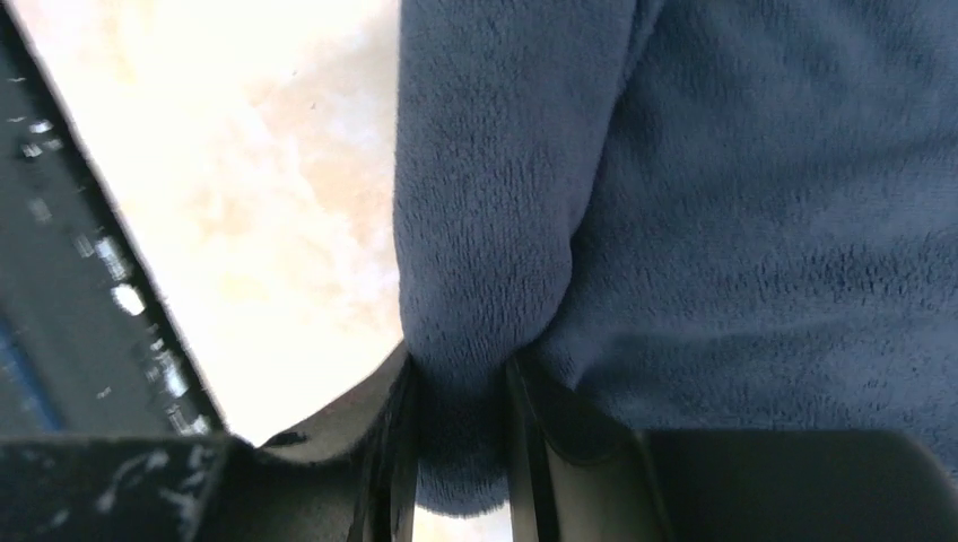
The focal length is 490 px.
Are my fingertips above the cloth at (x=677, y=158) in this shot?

No.

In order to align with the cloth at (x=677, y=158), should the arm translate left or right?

Right.

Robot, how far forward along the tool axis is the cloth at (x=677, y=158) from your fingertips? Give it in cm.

2.5 cm.

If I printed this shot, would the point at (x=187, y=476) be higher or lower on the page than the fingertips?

Lower.

